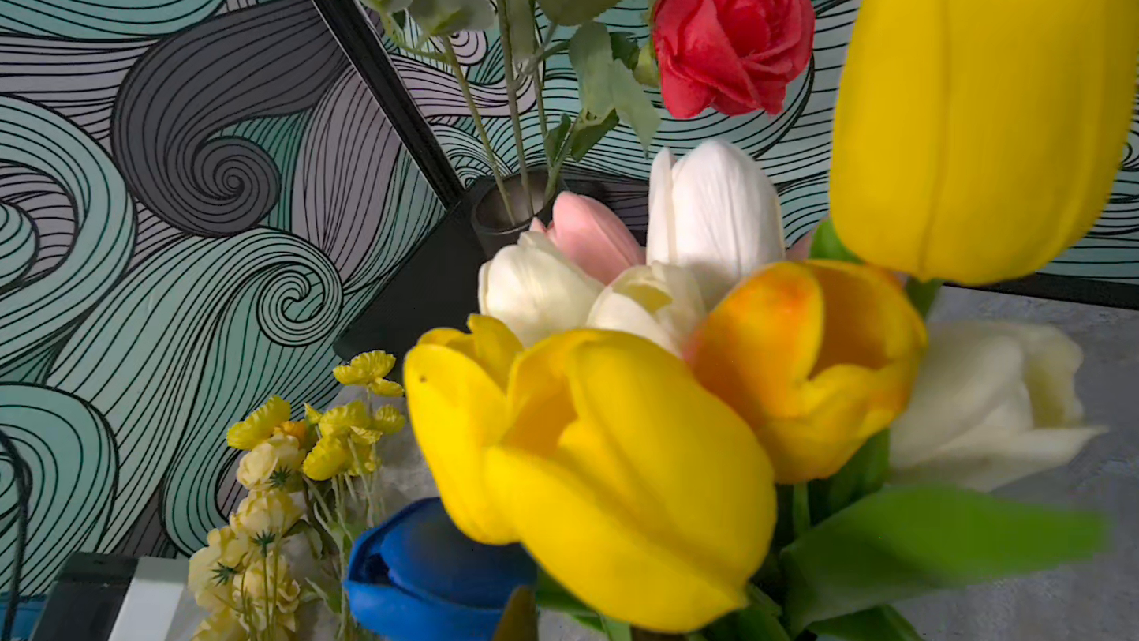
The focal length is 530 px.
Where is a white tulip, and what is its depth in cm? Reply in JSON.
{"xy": [713, 199], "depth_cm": 12.1}
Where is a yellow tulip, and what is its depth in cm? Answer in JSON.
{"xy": [950, 88], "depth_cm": 6.7}
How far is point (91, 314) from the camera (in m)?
0.485
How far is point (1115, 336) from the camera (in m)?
0.387
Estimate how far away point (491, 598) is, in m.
0.109
